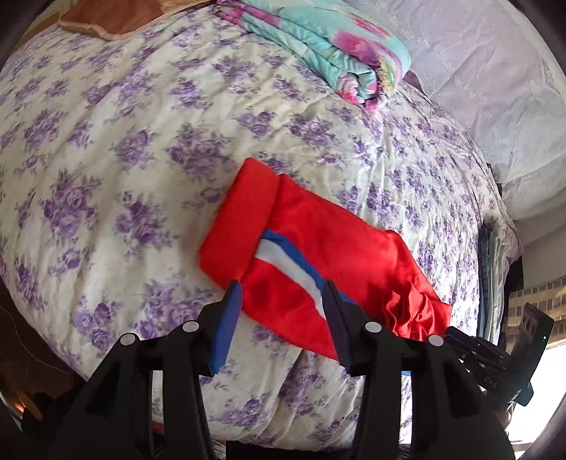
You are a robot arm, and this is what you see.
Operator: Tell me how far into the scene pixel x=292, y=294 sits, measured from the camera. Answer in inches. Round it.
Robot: 7 inches or so.
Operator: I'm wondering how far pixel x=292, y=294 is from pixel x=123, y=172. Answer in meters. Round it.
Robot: About 0.19 meters apart.
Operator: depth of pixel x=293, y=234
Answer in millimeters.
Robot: 185 millimeters, roughly.
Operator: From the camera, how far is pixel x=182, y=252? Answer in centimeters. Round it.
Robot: I'd say 18 centimeters.
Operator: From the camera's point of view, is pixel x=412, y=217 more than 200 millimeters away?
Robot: Yes
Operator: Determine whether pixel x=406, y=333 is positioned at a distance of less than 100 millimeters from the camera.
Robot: No
